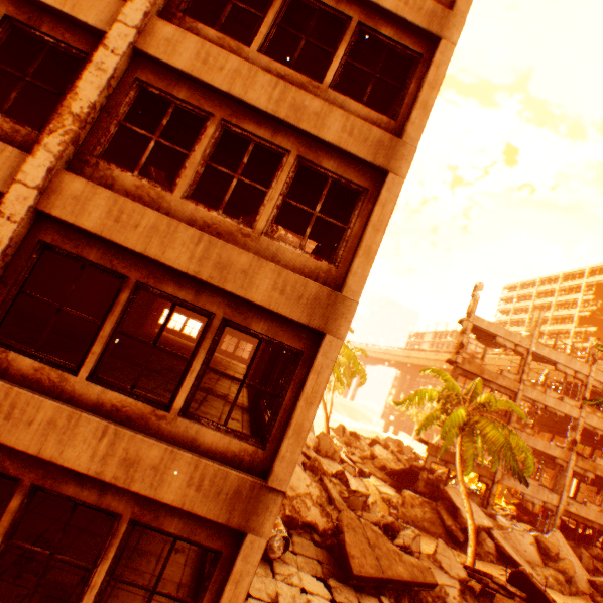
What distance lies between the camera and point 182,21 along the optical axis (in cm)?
542

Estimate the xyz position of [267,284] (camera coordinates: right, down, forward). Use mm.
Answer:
(-531, -257, 4979)

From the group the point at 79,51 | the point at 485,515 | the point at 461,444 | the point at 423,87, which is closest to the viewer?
the point at 79,51

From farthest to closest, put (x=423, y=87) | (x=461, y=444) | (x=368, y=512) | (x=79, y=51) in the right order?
(x=461, y=444), (x=368, y=512), (x=423, y=87), (x=79, y=51)

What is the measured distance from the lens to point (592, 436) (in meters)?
27.1

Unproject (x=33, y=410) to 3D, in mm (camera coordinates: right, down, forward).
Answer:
(-3574, 1459, 4211)

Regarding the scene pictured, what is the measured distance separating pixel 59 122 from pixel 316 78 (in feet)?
20.3

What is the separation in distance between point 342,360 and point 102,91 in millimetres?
32682

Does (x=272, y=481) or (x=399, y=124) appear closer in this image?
(x=272, y=481)

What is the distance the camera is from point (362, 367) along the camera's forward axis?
3590 centimetres

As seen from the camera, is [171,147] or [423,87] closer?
[171,147]

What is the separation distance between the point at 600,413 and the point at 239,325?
30.2m

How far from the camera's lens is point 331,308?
16.8 feet

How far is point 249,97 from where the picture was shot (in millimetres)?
5320

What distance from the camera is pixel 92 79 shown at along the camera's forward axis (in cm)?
484

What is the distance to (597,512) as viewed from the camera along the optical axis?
22.6 m

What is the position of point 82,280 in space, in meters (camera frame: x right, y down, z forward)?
(-7.97, -0.75, 11.48)

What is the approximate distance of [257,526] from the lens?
452 cm

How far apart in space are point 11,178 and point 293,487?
12806 mm

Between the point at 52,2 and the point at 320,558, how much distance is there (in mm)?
14627

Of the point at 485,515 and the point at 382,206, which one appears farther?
the point at 485,515

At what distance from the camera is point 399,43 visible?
20.1 feet

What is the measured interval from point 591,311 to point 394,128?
7074 centimetres
